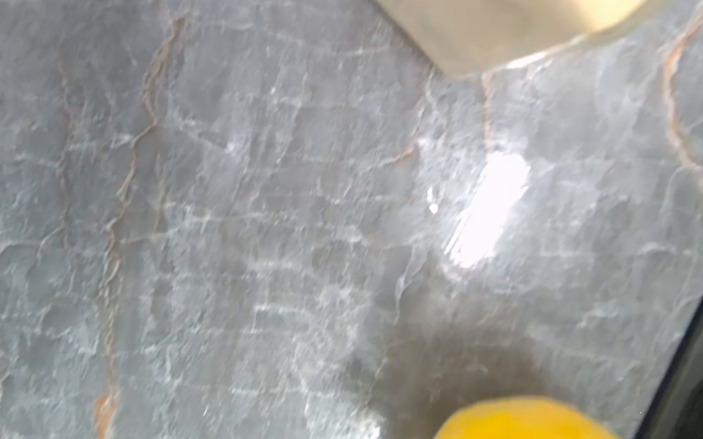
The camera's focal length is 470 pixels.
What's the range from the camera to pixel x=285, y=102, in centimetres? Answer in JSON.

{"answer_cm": 14.2}

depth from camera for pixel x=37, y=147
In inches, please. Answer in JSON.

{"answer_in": 5.6}

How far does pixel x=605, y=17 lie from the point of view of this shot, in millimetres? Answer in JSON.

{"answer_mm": 63}

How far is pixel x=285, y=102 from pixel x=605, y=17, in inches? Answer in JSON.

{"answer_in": 3.8}

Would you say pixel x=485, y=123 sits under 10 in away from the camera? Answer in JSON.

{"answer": true}

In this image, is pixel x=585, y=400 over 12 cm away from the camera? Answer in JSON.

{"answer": true}

